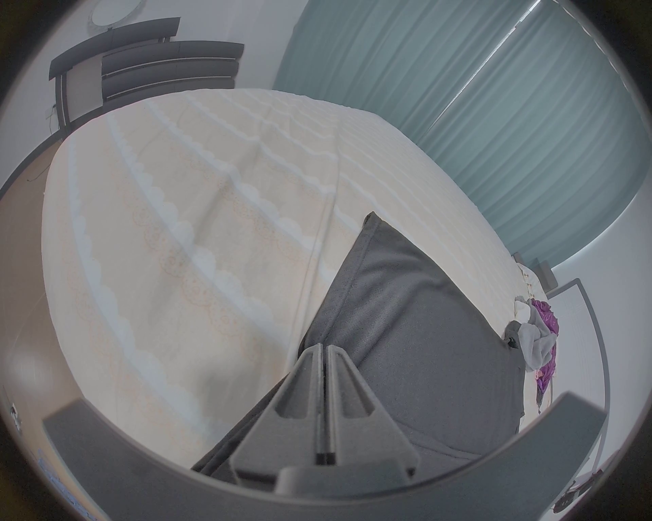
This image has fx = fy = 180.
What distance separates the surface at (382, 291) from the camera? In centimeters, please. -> Approximately 17.1 cm.
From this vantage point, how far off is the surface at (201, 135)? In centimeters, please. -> 17.4 cm.
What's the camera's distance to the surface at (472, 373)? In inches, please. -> About 6.8 in.
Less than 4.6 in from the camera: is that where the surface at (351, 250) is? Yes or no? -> no
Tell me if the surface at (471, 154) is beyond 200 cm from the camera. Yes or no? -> no
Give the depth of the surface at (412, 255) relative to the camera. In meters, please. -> Roughly 0.224 m from the viewpoint.
